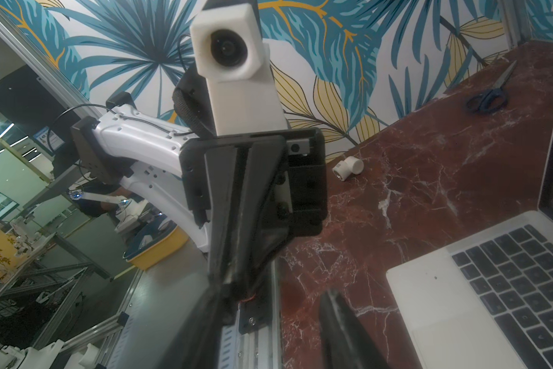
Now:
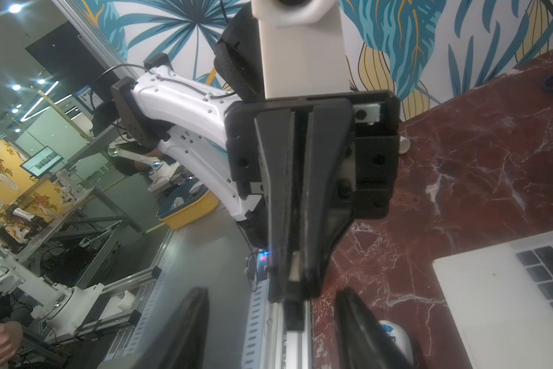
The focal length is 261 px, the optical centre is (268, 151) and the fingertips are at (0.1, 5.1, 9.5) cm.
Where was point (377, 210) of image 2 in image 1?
[313, 227]
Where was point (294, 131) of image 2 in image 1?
[236, 164]
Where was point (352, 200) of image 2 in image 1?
[290, 220]
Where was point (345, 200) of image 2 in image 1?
[283, 220]
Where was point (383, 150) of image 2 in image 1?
[313, 176]
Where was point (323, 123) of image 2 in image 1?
[259, 156]
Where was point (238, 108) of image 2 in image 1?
[192, 145]
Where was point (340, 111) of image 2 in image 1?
[273, 146]
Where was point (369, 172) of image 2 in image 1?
[304, 196]
